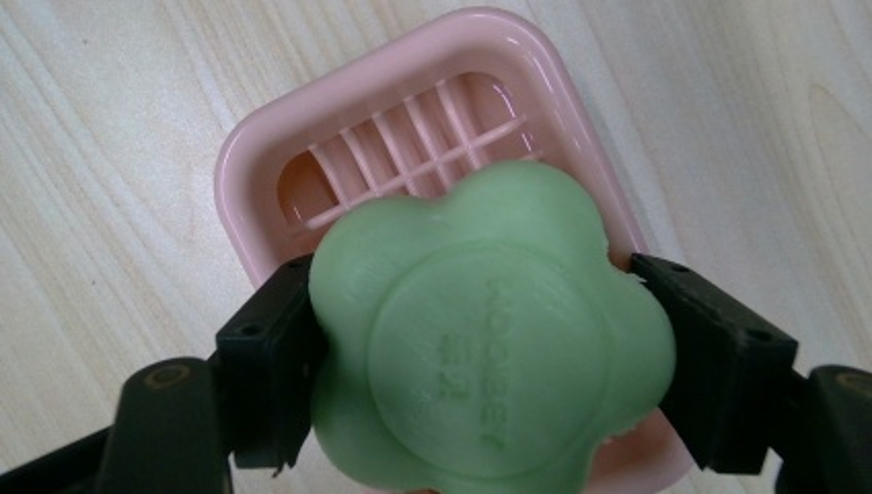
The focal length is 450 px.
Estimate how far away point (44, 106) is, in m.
0.13
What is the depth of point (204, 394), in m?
0.06
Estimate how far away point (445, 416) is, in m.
0.07
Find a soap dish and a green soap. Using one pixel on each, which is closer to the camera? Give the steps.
Soap dish: pixel (455, 101), depth ~ 11.3 cm
Green soap: pixel (500, 363), depth ~ 6.6 cm
Depths: 6.6 < 11.3
Answer: green soap
